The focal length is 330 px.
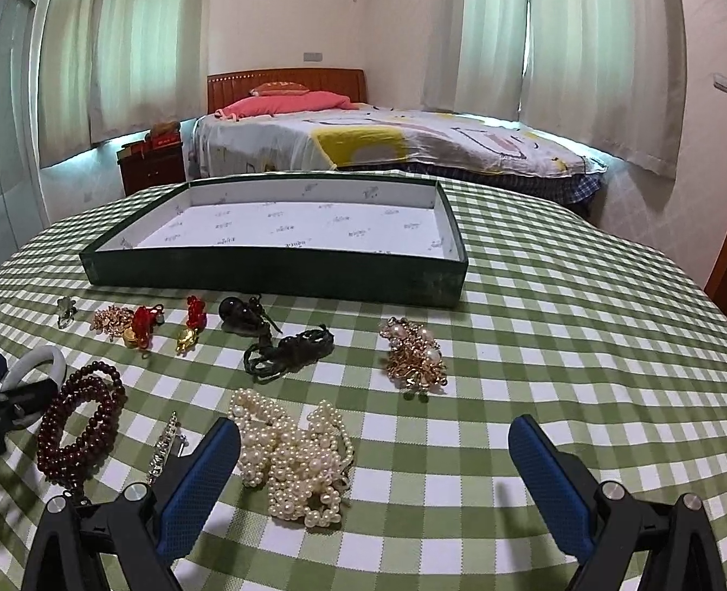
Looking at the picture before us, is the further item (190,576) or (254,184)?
(254,184)

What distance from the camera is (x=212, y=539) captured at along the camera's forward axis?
8.8 centimetres

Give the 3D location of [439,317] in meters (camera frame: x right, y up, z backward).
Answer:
(0.048, -0.013, -0.206)

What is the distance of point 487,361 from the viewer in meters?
0.173

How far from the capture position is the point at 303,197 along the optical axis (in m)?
0.390

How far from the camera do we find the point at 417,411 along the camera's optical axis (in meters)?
0.145

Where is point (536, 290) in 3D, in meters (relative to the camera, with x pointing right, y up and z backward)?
(0.138, 0.006, -0.241)

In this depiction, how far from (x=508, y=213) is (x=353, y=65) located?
2.875 m

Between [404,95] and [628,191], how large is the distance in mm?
1799

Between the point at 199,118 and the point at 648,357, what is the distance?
8.646 feet

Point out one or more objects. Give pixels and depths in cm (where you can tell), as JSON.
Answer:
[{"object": "black gourd pendant", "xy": [241, 313], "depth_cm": 18.9}, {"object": "table", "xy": [364, 322], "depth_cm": 20.0}, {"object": "silver clip", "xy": [165, 448]}]

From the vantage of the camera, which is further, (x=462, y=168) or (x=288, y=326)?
(x=462, y=168)

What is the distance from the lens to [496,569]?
0.264ft

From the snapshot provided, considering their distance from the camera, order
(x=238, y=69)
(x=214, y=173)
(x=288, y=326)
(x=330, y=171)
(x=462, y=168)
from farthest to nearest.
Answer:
(x=238, y=69) > (x=214, y=173) > (x=462, y=168) > (x=330, y=171) > (x=288, y=326)

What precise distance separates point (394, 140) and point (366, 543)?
72.0 cm

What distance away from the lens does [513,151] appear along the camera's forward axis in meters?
0.976

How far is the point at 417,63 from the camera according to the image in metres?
2.035

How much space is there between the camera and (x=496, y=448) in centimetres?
12.6
